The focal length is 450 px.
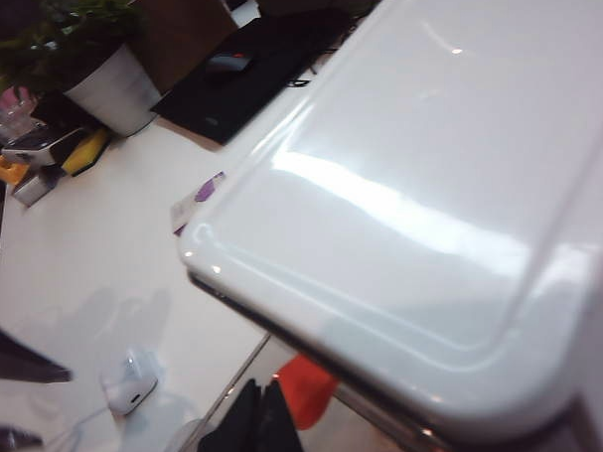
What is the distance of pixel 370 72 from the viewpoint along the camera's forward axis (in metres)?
0.172

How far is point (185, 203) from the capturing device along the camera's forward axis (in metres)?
0.512

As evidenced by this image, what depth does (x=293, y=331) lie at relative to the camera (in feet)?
0.347

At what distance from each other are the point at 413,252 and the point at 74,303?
0.562 m

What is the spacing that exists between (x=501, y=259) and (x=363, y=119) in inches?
3.17

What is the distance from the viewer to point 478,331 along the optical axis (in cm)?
7.9

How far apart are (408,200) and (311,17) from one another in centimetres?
70.9

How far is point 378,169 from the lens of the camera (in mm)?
128

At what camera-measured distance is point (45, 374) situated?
28.8 centimetres

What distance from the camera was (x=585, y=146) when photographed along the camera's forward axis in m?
0.095

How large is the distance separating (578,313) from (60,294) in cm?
64.7

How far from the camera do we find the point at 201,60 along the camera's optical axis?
101.2 cm

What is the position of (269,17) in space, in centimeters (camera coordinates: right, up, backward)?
(-6.2, 40.6, -88.1)

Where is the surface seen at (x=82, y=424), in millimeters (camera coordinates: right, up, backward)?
(-188, -171, -393)

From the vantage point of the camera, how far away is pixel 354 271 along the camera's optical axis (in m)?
0.106

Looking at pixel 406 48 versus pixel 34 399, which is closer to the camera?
pixel 406 48

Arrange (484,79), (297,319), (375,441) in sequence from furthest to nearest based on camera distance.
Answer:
(375,441) → (484,79) → (297,319)

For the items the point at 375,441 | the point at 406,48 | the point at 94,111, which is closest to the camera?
the point at 406,48

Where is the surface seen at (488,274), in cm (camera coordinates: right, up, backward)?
(3.5, -0.9, -8.5)

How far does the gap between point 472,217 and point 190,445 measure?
272mm

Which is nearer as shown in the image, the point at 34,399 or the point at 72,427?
the point at 72,427

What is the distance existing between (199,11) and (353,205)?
3.241ft

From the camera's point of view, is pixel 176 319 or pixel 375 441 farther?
pixel 176 319
